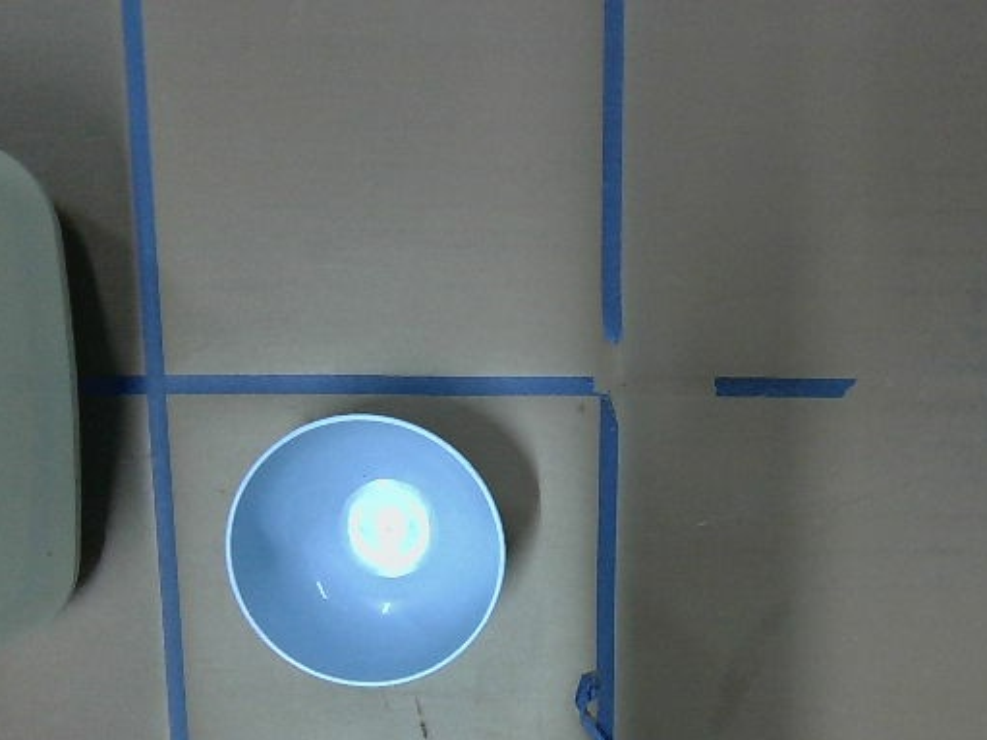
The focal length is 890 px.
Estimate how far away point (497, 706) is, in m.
0.506
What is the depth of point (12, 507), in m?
0.409
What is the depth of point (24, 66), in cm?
44.6
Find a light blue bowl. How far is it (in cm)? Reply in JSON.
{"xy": [364, 551], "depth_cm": 49.0}
